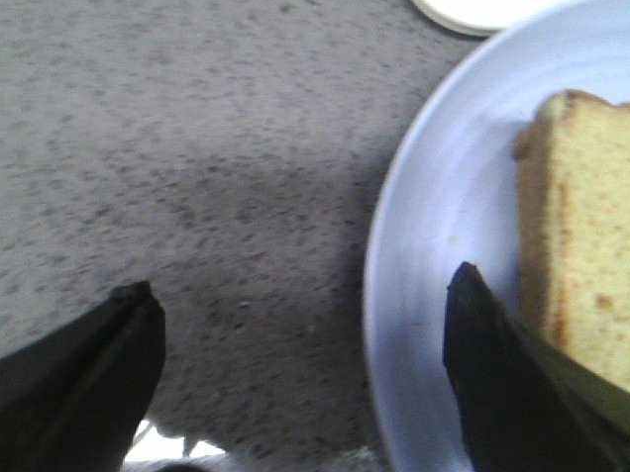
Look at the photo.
I want to know how far the bread @ 579,246 is from the camera. (in m) Number only.
0.157
distance the bread @ 579,246 and the surface at 84,195
(in m) Number only.
0.169
distance from camera to the surface at 10,254 (m)? Number only.
0.168
Which is closest to the camera between the surface at 469,313 and the surface at 182,148?
surface at 469,313
